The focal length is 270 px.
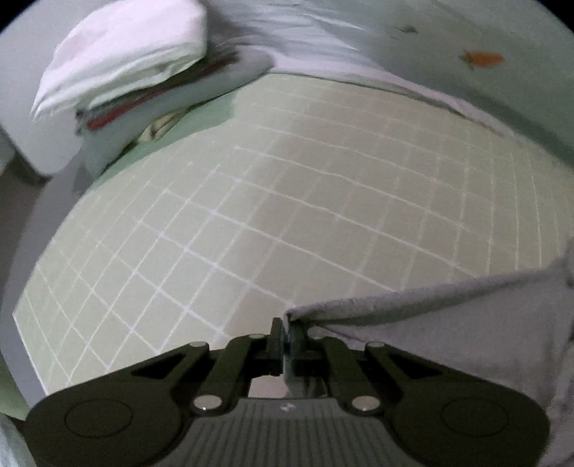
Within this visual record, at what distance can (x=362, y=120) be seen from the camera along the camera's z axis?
294 mm

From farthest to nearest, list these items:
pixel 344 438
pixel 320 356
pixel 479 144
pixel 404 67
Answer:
pixel 404 67 > pixel 479 144 > pixel 320 356 > pixel 344 438

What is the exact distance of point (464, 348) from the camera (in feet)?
0.536

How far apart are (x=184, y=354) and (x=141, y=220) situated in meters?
0.227

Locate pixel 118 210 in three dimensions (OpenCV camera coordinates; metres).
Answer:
(-0.203, -0.059, 0.274)

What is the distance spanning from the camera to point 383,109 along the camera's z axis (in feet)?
1.000

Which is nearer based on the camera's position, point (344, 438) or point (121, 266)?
point (344, 438)

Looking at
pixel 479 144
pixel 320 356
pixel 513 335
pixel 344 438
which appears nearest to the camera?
pixel 344 438

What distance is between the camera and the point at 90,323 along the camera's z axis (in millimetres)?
212

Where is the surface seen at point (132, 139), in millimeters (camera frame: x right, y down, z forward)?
(-232, -179, 324)

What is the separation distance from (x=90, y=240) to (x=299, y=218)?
9.83 inches

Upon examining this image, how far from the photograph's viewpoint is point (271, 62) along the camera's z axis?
390 mm

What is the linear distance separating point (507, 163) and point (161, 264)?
42.1 centimetres

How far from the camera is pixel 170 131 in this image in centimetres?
33.3

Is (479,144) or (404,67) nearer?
(479,144)

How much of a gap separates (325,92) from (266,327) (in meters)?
0.332

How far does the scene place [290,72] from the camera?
1.237ft

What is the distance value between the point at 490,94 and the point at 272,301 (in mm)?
451

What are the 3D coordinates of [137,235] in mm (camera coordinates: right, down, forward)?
(-158, -26, 252)

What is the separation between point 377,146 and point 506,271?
18.9 cm

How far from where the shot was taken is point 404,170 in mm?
251

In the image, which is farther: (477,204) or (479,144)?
(479,144)

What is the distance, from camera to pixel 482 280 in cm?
18.2
